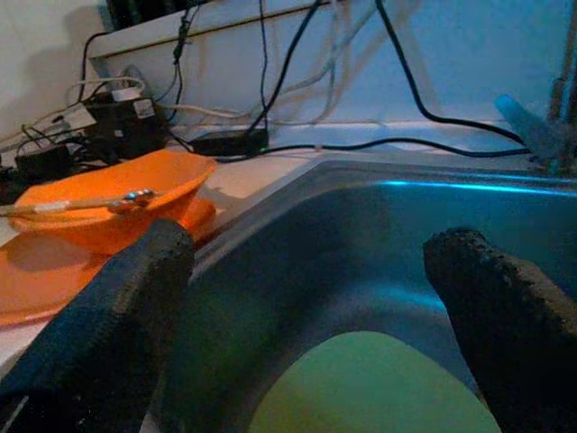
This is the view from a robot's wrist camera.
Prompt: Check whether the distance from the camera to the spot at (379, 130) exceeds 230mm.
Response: yes

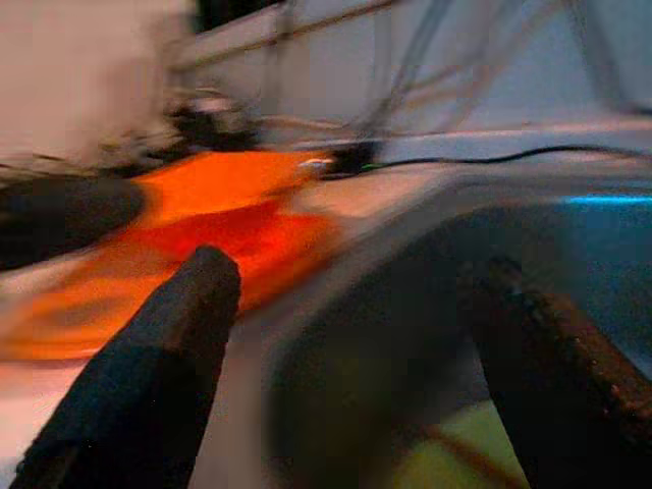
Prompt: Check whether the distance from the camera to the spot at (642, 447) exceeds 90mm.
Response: no

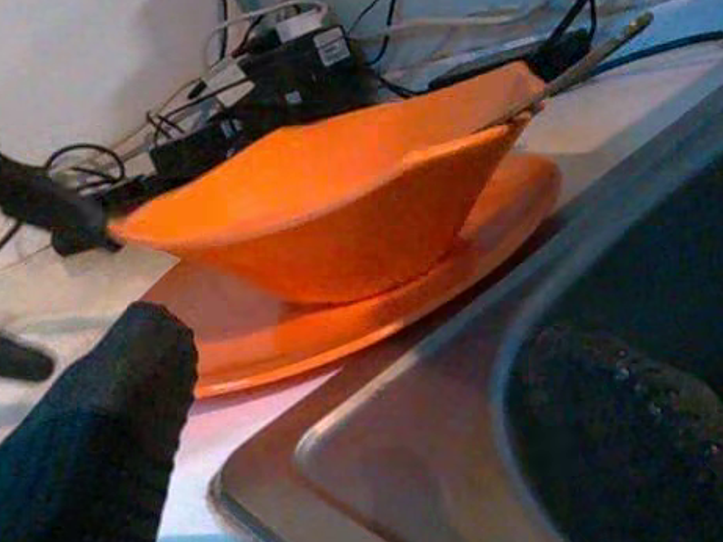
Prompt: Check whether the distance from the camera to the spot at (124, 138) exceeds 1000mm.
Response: no

